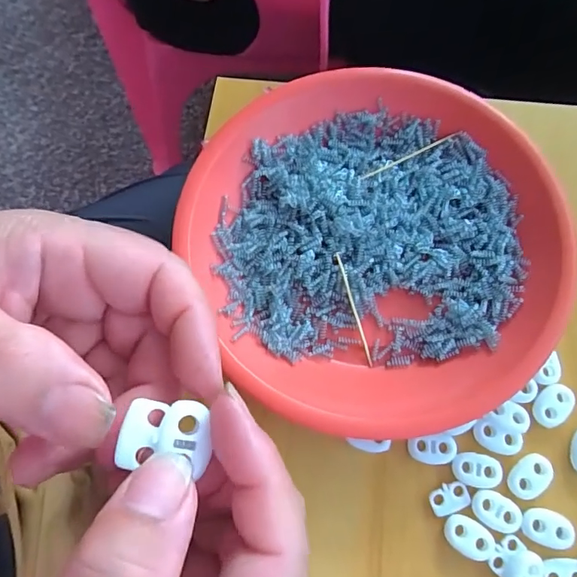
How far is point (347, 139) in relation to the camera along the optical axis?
26.8 cm

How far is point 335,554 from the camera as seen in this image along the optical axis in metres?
0.211

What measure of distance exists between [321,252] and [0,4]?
1229mm

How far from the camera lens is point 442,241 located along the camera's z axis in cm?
24.7

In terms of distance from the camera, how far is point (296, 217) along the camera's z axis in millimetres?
254

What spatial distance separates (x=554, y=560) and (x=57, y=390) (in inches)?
8.72

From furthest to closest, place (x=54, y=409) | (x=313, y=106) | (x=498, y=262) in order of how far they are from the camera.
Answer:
(x=313, y=106) → (x=498, y=262) → (x=54, y=409)

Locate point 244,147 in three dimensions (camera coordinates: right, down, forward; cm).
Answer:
(-2.4, -7.8, 25.8)

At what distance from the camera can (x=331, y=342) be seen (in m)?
0.240

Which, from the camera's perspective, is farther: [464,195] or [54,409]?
[464,195]

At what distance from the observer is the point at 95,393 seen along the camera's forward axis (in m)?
0.118

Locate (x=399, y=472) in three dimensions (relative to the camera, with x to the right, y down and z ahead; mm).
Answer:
(54, 88, 222)

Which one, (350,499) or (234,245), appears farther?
(234,245)

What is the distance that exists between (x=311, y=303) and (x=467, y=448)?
4.08 inches

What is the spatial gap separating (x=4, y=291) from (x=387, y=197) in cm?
18.7

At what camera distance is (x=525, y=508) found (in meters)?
0.212

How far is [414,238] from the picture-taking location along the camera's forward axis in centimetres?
24.7

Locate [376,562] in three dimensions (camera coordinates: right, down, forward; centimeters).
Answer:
(4.0, 12.5, 20.9)

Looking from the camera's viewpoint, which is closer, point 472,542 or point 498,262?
point 472,542

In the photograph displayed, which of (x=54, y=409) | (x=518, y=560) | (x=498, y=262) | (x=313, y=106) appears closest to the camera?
(x=54, y=409)

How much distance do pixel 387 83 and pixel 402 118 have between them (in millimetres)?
21

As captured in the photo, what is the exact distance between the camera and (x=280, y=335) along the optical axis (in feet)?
0.759
